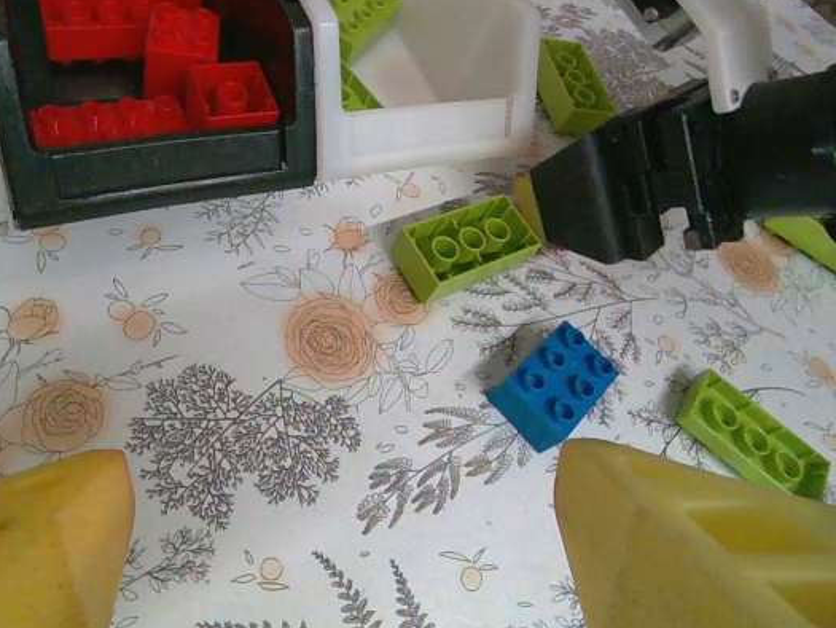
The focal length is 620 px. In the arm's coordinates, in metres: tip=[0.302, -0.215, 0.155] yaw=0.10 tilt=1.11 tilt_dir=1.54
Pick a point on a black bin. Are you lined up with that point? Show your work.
Black bin: at (152, 174)
Where the gripper would land if lowered straight down: (235, 601)
Offset right in the image ~ -0.050 m
Offset up in the image ~ 0.140 m
Image right, in the arm's axes = (cos(yaw), sin(yaw)) = (cos(0.10), sin(0.10)) = (0.995, 0.100)
Image up, in the arm's axes = (-sin(yaw), cos(yaw)) = (-0.100, 0.995)
Move = offset right * image right + offset up * image up = -0.050 * (0.995, 0.100) + 0.140 * (-0.100, 0.995) = (-0.064, 0.134) m
New position = tip + move = (0.302, -0.215) + (-0.064, 0.134) = (0.238, -0.081) m
Length of the move = sqrt((-0.064)**2 + 0.134**2) = 0.148 m
Lined up (within 0.02 m)? 0.148 >= 0.02, so no
